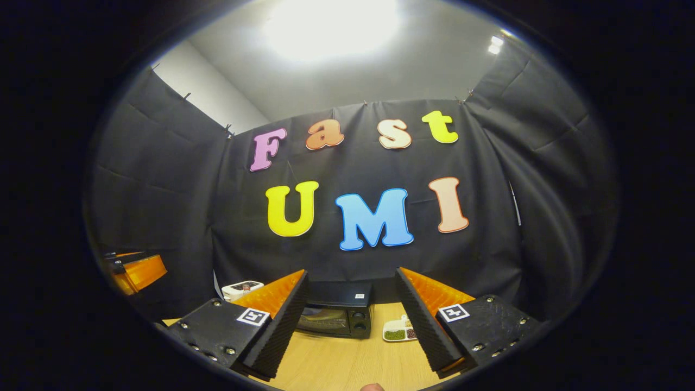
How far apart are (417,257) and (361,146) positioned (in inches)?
28.76

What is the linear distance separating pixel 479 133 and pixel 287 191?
4.116ft

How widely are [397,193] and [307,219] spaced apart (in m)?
0.488

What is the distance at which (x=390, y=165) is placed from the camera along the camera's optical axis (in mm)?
876

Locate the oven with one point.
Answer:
[336, 315]

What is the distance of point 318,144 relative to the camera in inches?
39.28

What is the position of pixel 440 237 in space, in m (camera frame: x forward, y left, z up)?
(0.738, -0.439, -0.208)

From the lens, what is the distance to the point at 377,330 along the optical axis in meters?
0.449

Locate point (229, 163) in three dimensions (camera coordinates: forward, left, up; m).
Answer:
(1.000, 0.853, 0.293)

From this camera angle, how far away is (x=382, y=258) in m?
0.773

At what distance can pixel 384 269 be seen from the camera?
2.481ft

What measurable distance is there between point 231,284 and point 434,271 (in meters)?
1.166

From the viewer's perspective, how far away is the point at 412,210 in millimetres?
799

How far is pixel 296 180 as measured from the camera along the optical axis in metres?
0.961

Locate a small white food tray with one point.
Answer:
[396, 331]

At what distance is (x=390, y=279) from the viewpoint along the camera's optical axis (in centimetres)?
73.8
